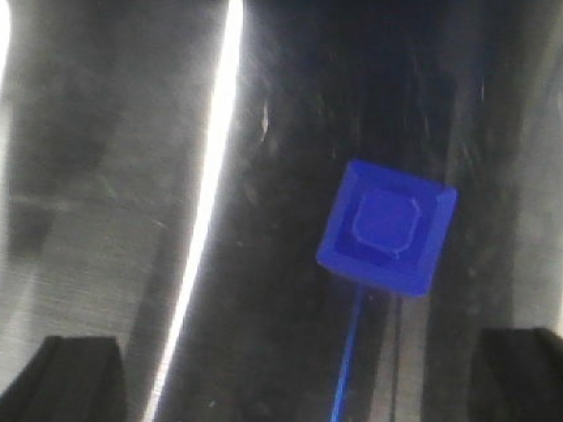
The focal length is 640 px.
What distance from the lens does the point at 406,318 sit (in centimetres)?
31.3

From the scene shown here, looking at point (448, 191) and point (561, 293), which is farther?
point (561, 293)

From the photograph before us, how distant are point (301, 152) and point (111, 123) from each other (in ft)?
0.347

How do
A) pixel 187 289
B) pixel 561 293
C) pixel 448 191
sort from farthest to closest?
1. pixel 187 289
2. pixel 561 293
3. pixel 448 191

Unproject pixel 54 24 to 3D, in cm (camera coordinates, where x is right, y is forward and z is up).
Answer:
(-12.9, 37.2, 10.7)

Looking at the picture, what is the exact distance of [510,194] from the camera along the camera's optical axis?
31.8 cm

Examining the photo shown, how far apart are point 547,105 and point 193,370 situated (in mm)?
222

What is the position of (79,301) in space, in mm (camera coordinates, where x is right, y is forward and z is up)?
(-104, 336, -46)

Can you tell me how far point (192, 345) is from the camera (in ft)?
1.068

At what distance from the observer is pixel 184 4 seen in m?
0.365

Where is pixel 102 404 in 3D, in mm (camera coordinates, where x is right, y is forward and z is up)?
(-28, 102, -30)

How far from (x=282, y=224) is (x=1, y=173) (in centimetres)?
15.7

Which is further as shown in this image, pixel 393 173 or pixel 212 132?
pixel 212 132

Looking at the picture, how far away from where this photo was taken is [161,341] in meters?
0.328

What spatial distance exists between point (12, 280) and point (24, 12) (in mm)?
155

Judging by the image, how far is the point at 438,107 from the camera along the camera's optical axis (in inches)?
13.08

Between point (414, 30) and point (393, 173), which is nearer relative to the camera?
point (393, 173)

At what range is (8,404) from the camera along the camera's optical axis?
0.310ft

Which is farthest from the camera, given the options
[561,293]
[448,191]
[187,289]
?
[187,289]

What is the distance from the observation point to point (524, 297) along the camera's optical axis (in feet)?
1.008

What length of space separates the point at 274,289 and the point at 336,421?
0.069 m

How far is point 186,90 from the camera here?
13.91 inches

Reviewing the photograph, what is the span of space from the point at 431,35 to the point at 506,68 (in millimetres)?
42
